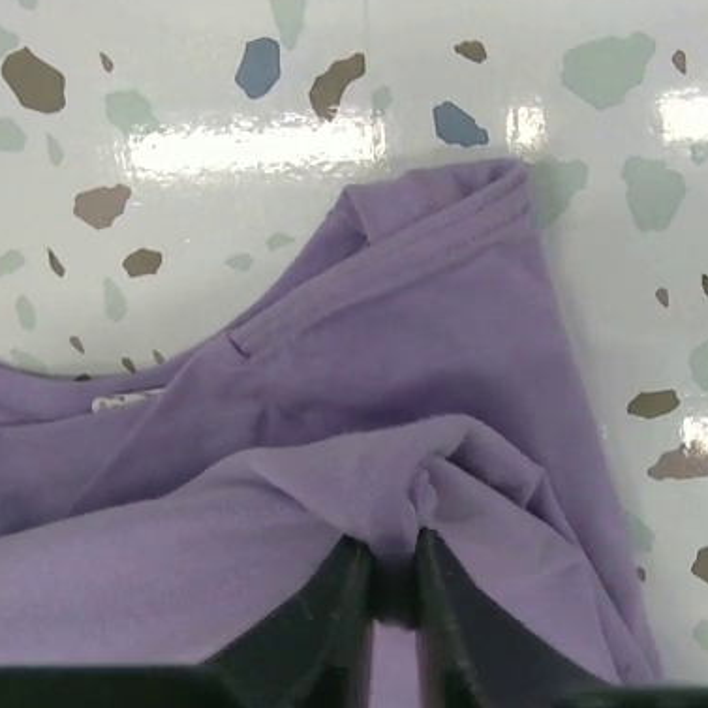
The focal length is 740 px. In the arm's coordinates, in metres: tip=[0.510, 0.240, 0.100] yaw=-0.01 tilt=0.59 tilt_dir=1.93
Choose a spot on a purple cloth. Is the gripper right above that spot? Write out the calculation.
Purple cloth: at (395, 393)
Going straight down, the gripper lands at: (392, 539)
Offset right in the image ≈ -0.016 m
Offset up in the image ≈ 0.012 m
Image right, in the arm's axes = (cos(yaw), sin(yaw)) = (cos(-0.01), sin(-0.01)) = (1.000, -0.010)
Image up, in the arm's axes = (-sin(yaw), cos(yaw)) = (0.010, 1.000)
Move = offset right × image right + offset up × image up = -0.016 × (1.000, -0.010) + 0.012 × (0.010, 1.000) = (-0.016, 0.012) m
Target = tip + move = (0.510, 0.240) + (-0.016, 0.012) = (0.494, 0.252) m
Length of the move = √((-0.016)² + 0.012²) = 0.02000 m
Lined up (within 0.02 m)? 0.02000 ≥ 0.02, so no
